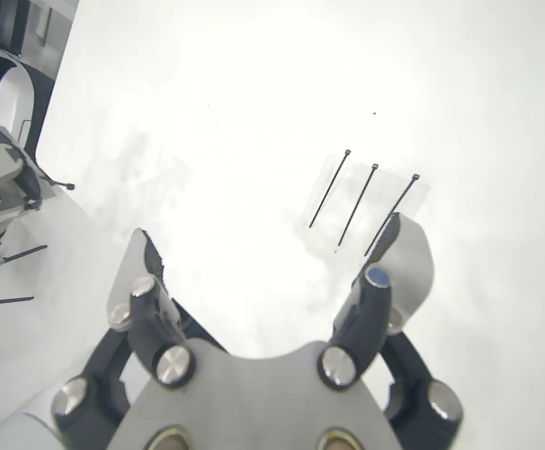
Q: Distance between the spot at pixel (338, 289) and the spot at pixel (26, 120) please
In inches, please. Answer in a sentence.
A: The spot at pixel (338, 289) and the spot at pixel (26, 120) are 59.1 in apart.
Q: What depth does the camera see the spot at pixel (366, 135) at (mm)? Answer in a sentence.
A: The distance between the lens and the spot at pixel (366, 135) is 235 mm.
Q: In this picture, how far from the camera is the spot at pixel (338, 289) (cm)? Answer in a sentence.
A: Along the camera's viewing axis, the spot at pixel (338, 289) is 25.9 cm out.
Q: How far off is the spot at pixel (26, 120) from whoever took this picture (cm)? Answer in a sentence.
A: Relative to the camera, the spot at pixel (26, 120) sits at a depth of 91.9 cm.
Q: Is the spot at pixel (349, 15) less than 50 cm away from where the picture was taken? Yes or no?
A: yes
